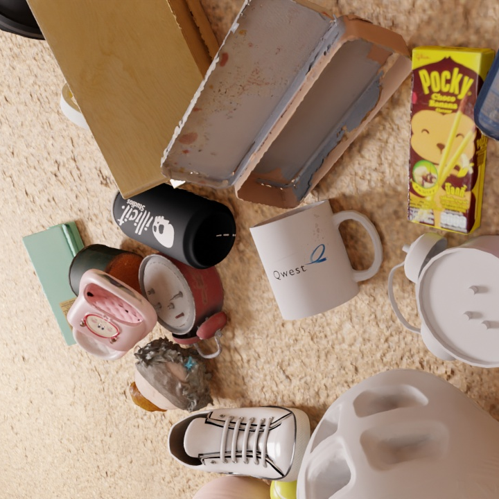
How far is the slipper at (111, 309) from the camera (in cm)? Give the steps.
Edges: (81, 278), (154, 326)
Real size across the view ≈ 11.4 cm
Size in the image = √((154 − 81)² + (326 − 278)²) = 87 px
Focal length ≈ 640 px
Distance from the camera = focal length × real size ÷ size in the image = 640 × 11.4 ÷ 87 = 83.9 cm
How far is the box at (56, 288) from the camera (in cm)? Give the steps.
Edges: (29, 235), (74, 344)
Real size across the view ≈ 18.4 cm
Size in the image = √((74 − 29)² + (344 − 235)²) = 118 px
Distance from the camera = focal length × real size ÷ size in the image = 640 × 18.4 ÷ 118 = 99.8 cm
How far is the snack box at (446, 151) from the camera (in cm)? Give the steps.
Edges: (454, 47), (444, 230)
Real size across the view ≈ 15.2 cm
Size in the image = √((454 − 444)² + (230 − 47)²) = 183 px
Distance from the camera = focal length × real size ÷ size in the image = 640 × 15.2 ÷ 183 = 53.2 cm
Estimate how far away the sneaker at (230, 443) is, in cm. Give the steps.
Edges: (169, 431), (306, 447)
Real size across the view ≈ 17.2 cm
Size in the image = √((306 − 169)² + (447 − 431)²) = 138 px
Distance from the camera = focal length × real size ÷ size in the image = 640 × 17.2 ÷ 138 = 79.8 cm
